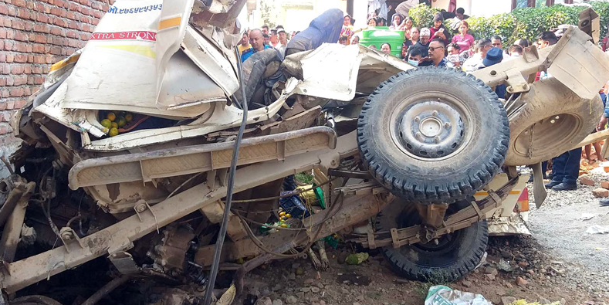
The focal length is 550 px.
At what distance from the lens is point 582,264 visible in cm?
492

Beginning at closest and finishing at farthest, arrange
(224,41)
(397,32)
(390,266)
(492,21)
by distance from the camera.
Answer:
(224,41) < (390,266) < (397,32) < (492,21)

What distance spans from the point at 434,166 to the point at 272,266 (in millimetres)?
1948

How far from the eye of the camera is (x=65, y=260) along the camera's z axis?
3317mm

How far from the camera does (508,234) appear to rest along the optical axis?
17.2ft

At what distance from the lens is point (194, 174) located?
345 cm

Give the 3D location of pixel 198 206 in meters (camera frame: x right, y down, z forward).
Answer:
(-0.67, 0.34, 3.44)

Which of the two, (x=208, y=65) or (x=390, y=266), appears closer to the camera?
(x=208, y=65)

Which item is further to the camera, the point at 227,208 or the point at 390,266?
the point at 390,266

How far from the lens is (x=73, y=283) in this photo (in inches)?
160

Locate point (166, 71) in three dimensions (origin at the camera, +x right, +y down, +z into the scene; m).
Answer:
(-0.81, -0.48, 3.20)

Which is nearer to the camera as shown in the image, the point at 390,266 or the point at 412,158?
the point at 412,158

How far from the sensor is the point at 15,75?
5.08 m

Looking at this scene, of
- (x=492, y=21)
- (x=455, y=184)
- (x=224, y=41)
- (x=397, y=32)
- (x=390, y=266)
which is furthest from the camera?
(x=492, y=21)

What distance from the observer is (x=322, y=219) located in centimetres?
407

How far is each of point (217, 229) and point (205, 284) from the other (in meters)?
0.40

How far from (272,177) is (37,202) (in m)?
1.63

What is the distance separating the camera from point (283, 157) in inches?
137

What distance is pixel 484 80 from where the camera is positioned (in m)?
3.81

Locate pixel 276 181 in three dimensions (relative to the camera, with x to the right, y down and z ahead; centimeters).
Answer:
(-20, 20, 387)

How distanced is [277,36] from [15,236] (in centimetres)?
908

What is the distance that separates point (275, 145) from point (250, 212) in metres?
0.85

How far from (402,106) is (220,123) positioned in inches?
46.2
